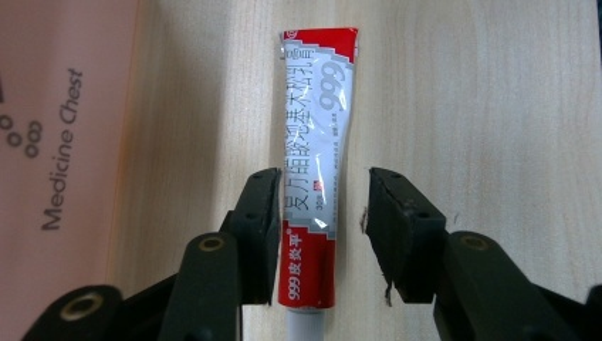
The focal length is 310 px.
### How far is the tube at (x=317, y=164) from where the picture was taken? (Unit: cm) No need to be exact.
approximately 10 centimeters

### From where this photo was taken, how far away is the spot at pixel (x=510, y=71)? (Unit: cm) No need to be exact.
approximately 13 centimeters

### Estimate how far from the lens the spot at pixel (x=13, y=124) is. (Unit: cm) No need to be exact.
approximately 9 centimeters

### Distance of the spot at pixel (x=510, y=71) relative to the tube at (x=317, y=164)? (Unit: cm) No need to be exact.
approximately 10 centimeters

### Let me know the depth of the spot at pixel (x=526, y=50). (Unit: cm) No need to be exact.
approximately 13 centimeters

